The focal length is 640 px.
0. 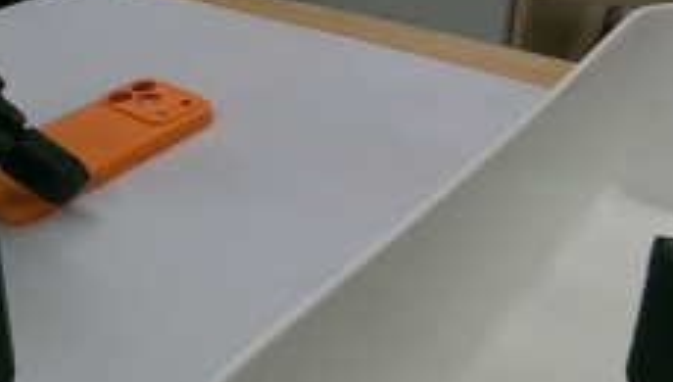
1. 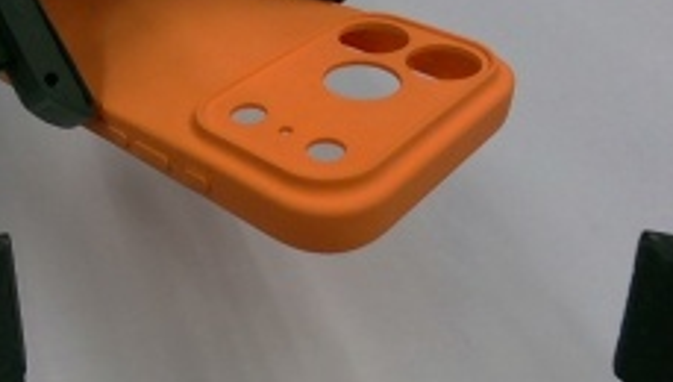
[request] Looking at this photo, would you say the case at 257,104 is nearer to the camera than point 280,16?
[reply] yep
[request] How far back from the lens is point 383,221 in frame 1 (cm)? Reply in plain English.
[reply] 12.2 cm.
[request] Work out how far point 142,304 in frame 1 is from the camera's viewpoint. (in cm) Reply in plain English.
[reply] Somewhere near 20.8 cm.
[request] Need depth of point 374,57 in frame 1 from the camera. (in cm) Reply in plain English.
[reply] It's roughly 15.2 cm from the lens.
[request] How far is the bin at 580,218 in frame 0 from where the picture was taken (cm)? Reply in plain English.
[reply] Around 30.1 cm.
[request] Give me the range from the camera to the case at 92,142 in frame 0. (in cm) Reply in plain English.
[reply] Somewhere near 36.6 cm.
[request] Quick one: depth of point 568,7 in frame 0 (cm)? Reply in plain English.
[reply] 169.5 cm.
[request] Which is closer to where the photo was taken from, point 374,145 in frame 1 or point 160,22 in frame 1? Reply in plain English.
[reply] Point 374,145 in frame 1 is closest.
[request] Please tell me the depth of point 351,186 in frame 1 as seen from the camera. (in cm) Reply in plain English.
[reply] Depth: 11.8 cm.
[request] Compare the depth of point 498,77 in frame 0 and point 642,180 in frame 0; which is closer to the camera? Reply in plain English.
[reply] Point 642,180 in frame 0 is nearer the lens.
